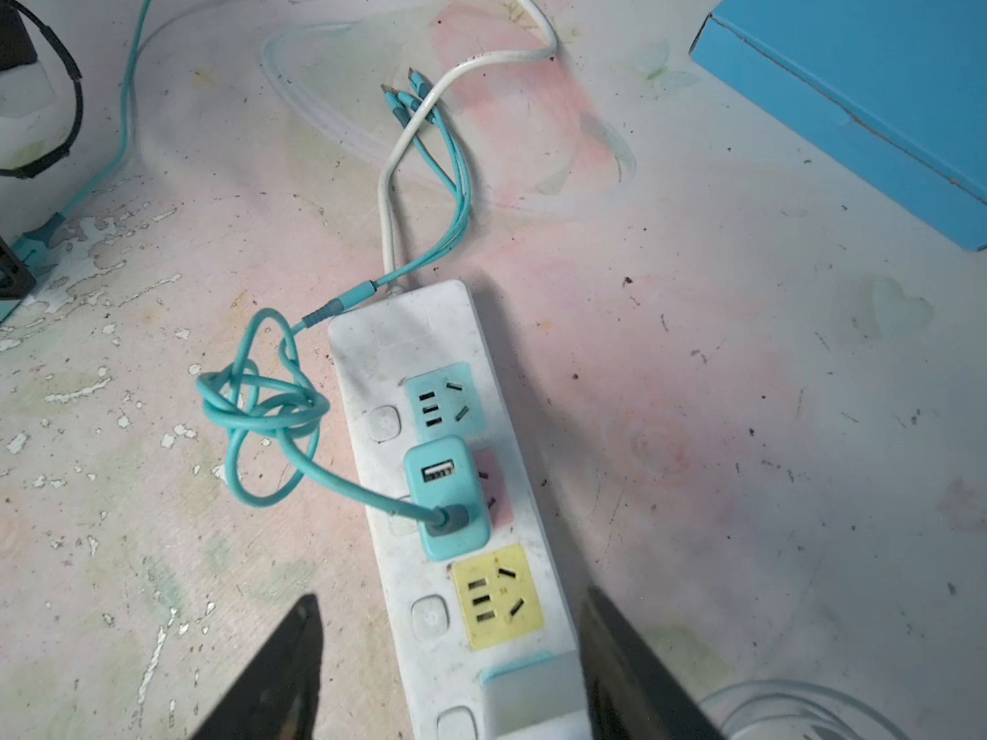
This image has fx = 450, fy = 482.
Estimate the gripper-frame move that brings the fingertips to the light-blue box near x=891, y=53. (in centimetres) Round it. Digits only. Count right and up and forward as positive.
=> +26, +12, +25
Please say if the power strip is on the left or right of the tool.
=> right
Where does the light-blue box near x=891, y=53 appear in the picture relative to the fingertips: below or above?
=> above
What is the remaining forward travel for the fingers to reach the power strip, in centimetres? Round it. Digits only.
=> 7
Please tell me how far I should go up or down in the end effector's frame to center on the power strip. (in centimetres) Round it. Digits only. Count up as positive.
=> -10
